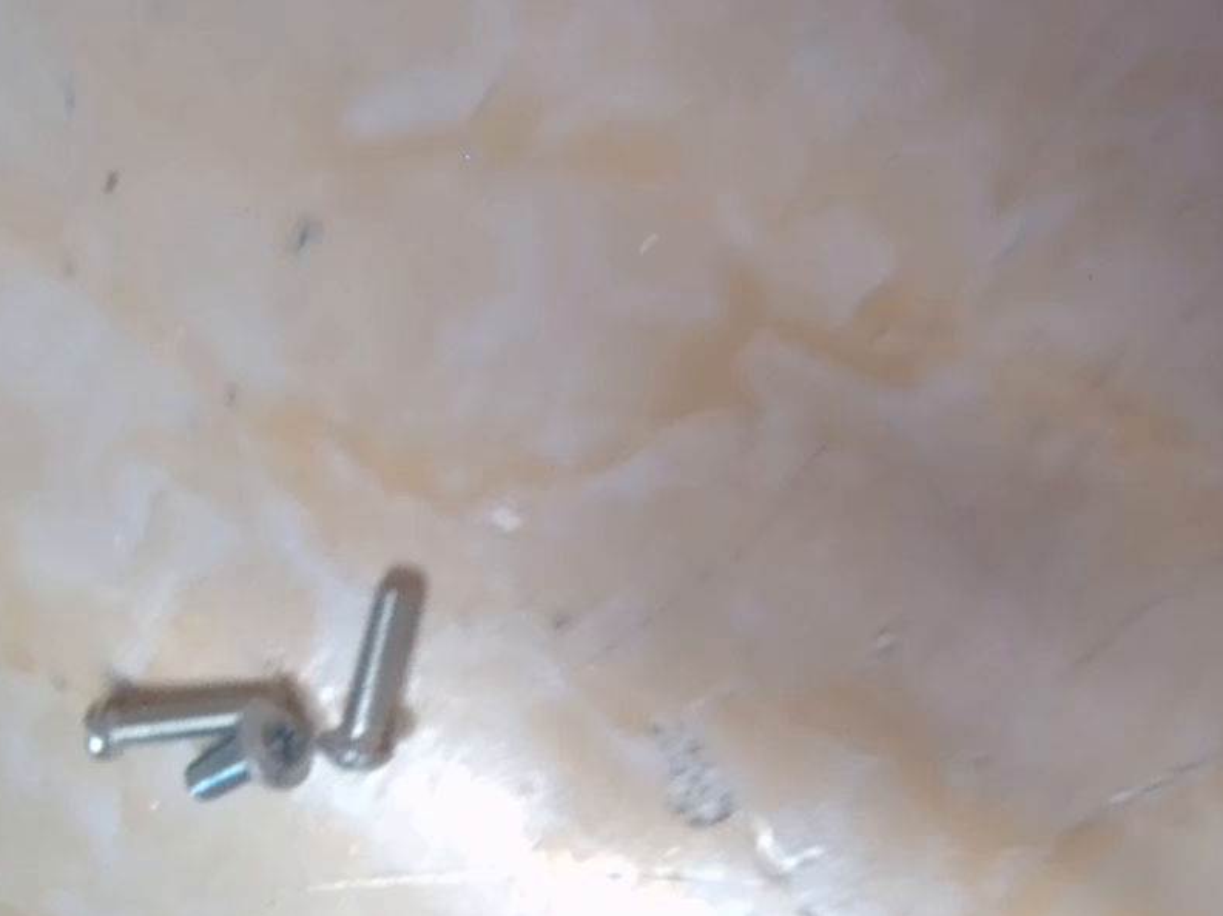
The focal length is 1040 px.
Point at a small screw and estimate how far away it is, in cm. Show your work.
Position in the image: (272, 745)
Endpoints: (224, 793), (303, 715)
Apparent span = sqrt((303 - 224)^2 + (793 - 715)^2) = 111 px
Physical span ≈ 1.5 cm
Distance = focal length * physical span / apparent span = 1040 * 1.5 / 111 = 14.1 cm
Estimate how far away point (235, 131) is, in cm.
13.0
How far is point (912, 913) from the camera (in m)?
0.154
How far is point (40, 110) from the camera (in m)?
0.128
